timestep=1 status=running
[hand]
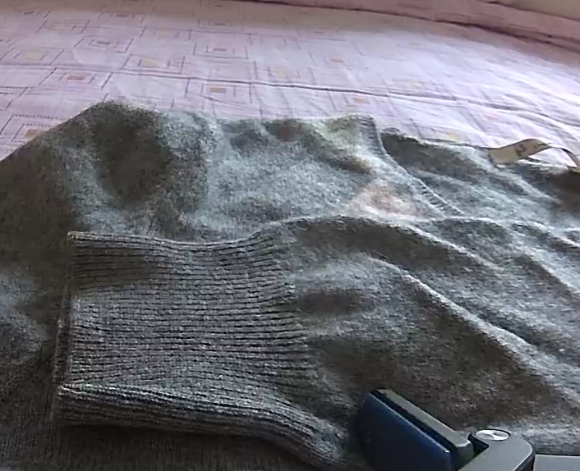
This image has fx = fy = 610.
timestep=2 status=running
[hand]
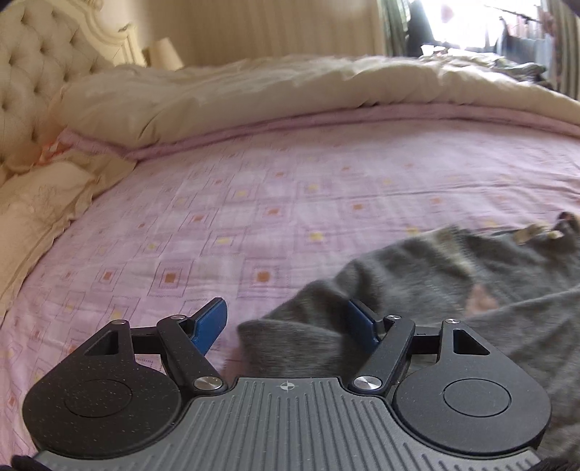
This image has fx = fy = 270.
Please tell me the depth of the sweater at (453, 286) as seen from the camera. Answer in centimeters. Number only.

14.4

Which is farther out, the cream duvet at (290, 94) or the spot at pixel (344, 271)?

cream duvet at (290, 94)

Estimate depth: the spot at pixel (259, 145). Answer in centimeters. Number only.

40.2

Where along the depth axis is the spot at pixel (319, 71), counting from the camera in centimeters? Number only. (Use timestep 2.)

43.1

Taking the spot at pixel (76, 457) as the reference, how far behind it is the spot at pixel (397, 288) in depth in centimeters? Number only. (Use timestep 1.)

5.4

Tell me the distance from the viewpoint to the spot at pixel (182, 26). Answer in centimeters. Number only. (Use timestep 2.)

148.9

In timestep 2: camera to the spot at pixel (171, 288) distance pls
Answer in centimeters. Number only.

19.2

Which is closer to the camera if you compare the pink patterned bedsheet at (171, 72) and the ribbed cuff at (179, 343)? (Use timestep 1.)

ribbed cuff

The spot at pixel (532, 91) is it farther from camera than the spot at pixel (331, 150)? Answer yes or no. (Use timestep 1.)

Yes

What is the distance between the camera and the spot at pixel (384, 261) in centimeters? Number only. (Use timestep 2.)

16.8

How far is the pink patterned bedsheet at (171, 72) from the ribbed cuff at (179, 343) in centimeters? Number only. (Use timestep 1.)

23.7

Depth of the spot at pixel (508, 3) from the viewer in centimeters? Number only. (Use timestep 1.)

60.4

